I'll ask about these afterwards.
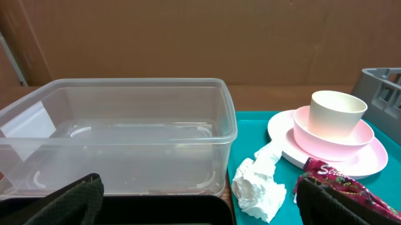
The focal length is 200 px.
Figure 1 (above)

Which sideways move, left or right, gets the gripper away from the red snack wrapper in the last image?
left

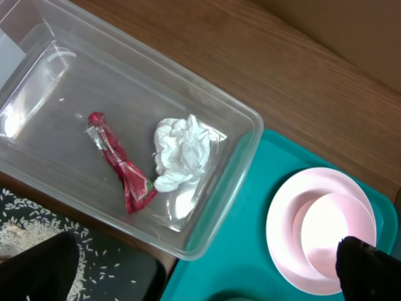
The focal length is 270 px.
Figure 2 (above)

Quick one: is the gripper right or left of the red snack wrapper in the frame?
right

